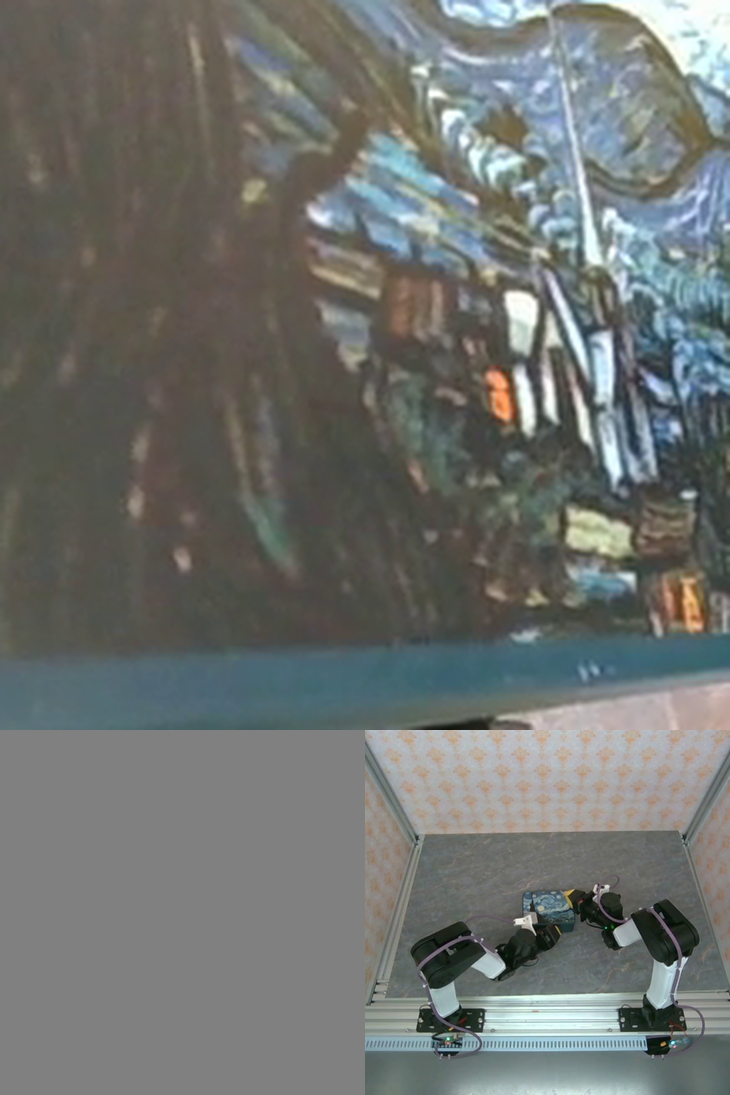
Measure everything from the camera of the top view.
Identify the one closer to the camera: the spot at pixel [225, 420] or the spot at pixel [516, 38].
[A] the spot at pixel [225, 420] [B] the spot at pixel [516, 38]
[A] the spot at pixel [225, 420]
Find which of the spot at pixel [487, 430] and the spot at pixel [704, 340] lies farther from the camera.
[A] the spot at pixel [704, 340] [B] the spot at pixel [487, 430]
[A] the spot at pixel [704, 340]
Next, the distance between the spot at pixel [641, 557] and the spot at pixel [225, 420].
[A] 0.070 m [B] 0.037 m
[B] 0.037 m
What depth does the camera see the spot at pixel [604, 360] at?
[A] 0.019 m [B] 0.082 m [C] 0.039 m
[B] 0.082 m
